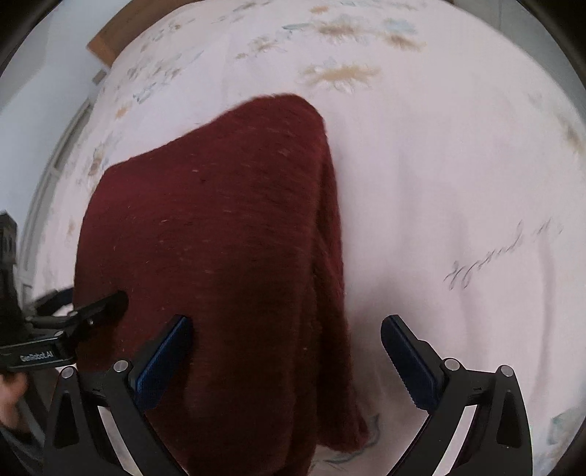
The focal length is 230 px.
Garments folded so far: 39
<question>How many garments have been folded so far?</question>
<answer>39 garments have been folded so far.</answer>
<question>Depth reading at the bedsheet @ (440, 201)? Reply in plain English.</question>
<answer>The depth of the bedsheet @ (440, 201) is 4.8 inches.</answer>
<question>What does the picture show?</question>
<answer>A dark maroon piece of fabric lies bunched on a pale, floral-patterned sheet, with black gripper parts at the edges.</answer>
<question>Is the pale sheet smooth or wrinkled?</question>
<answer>Wrinkled</answer>
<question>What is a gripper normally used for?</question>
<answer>It is used for grasping and moving objects.</answer>
